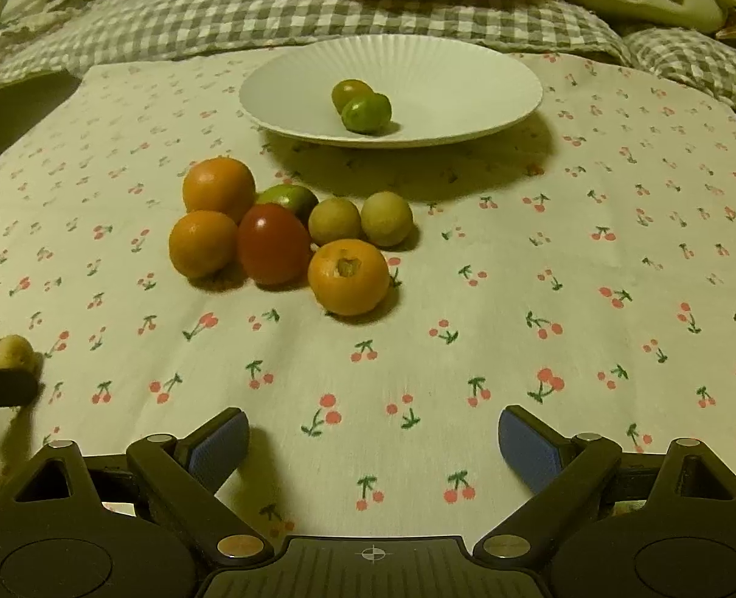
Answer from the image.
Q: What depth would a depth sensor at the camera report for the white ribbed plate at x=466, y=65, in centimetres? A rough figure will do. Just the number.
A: 33
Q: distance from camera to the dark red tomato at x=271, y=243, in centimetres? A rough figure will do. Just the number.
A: 20
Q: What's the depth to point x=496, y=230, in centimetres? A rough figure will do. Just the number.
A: 23
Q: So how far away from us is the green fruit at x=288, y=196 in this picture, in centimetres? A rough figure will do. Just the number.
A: 23
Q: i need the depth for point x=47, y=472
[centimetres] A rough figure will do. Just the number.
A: 7
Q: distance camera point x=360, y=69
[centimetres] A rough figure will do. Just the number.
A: 35
